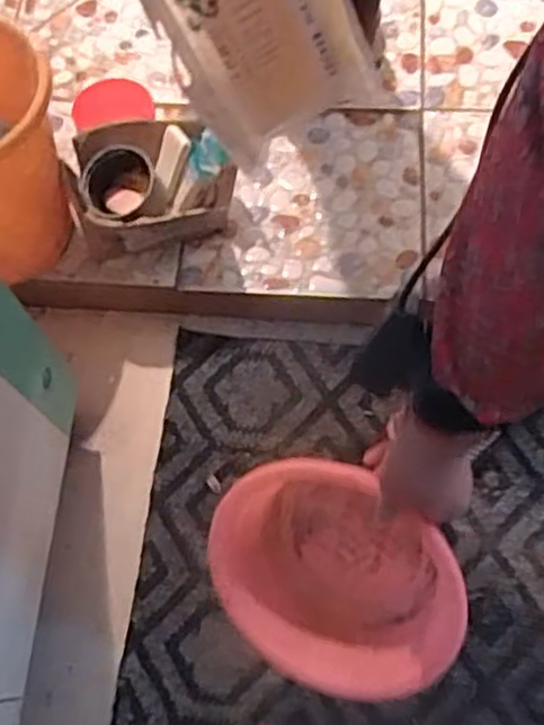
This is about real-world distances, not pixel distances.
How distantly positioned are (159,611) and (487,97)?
800 mm

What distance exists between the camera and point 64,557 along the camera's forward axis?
95.2 centimetres

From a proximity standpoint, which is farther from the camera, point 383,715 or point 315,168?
point 315,168

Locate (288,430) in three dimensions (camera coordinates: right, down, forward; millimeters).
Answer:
(21, 85, 1013)

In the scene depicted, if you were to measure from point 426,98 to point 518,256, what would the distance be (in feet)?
2.629

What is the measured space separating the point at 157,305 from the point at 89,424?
0.179 metres

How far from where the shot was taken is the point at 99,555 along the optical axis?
96.5cm

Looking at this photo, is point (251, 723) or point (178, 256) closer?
point (251, 723)

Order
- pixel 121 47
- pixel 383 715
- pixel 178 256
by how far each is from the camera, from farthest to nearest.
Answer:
pixel 121 47
pixel 178 256
pixel 383 715

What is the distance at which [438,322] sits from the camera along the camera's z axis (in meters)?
0.472

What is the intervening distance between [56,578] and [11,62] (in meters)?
0.596

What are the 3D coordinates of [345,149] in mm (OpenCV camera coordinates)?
(100, -292, 1095)

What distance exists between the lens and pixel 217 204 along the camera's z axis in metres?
0.992

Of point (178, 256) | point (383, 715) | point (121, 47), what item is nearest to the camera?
point (383, 715)

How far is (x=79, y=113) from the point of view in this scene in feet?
3.364

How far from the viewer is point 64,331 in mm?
1030

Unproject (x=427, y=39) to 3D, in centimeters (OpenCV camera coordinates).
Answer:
(22.5, -46.7, 115.9)

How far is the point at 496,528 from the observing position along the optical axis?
0.973 meters

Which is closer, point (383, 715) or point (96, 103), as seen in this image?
point (383, 715)

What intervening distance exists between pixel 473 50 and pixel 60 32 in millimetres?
604

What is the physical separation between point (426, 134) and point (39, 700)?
85.7 centimetres

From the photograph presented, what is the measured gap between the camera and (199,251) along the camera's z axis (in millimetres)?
1018

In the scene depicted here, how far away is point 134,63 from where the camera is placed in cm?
116.3
